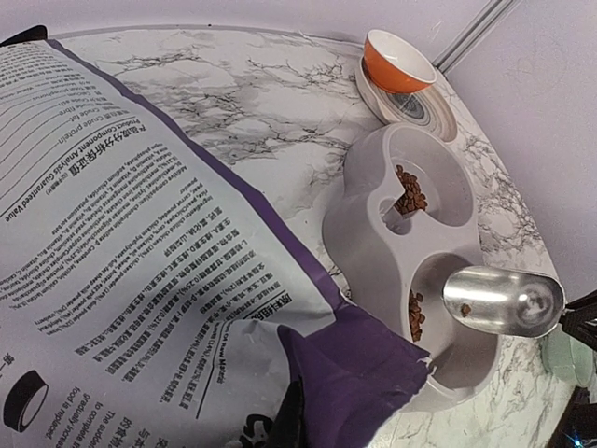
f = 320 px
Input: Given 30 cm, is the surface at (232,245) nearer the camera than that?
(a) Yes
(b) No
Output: (a)
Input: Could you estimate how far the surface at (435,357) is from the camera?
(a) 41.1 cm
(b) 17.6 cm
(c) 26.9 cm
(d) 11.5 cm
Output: (c)
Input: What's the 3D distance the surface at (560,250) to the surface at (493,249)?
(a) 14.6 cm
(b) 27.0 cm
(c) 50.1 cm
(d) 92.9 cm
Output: (b)
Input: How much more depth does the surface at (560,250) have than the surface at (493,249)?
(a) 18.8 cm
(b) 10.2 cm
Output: (b)
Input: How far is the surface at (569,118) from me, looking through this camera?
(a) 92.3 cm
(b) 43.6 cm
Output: (b)
